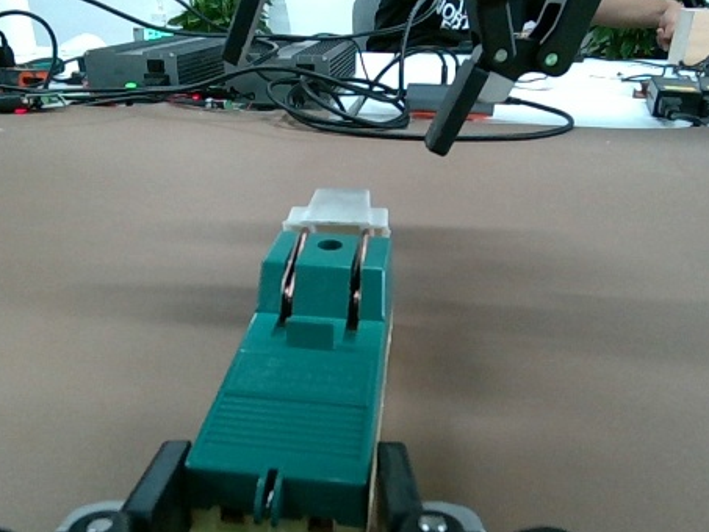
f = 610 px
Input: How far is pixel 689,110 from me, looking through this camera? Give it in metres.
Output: 0.677 metres
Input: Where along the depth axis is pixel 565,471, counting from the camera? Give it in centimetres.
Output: 18.1 centimetres
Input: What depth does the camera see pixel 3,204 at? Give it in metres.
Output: 0.384 metres
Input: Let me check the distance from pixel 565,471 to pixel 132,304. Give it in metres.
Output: 0.189 metres
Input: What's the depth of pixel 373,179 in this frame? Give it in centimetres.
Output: 43.8 centimetres
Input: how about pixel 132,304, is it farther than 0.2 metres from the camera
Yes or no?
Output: yes
